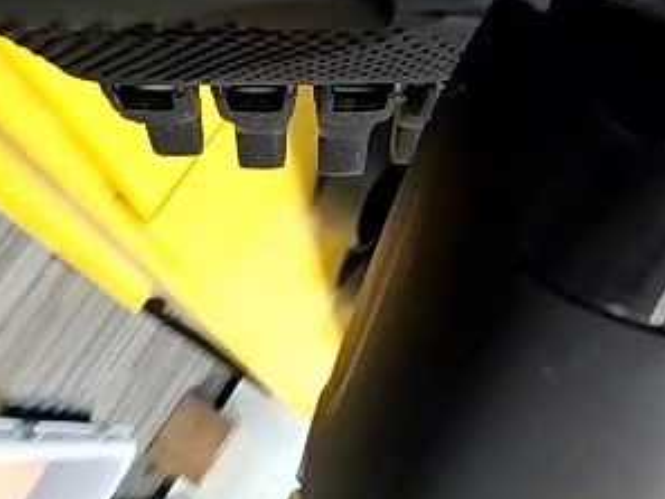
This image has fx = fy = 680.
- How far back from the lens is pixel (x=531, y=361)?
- 5.4 centimetres, roughly.
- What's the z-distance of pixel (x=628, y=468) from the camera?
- 5.6 centimetres from the camera.
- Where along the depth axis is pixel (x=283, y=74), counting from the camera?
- 9.2 centimetres from the camera.
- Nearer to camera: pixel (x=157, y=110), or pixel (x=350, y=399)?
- Pixel (x=350, y=399) sits closer.
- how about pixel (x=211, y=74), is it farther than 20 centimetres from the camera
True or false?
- False
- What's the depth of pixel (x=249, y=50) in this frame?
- It's roughly 8.2 centimetres from the lens.
